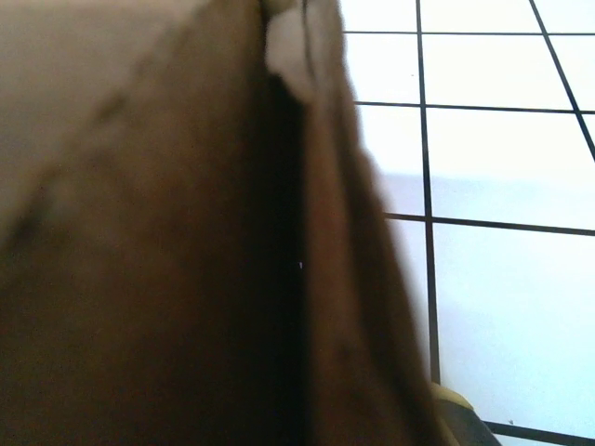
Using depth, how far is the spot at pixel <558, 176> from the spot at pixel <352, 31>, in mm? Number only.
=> 210
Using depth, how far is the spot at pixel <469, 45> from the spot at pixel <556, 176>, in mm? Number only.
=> 146
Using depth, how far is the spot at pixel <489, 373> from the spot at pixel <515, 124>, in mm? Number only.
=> 167
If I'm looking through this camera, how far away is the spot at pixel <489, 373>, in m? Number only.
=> 0.155
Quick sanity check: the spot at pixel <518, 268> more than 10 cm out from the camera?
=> Yes.
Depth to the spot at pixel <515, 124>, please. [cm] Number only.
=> 24.0
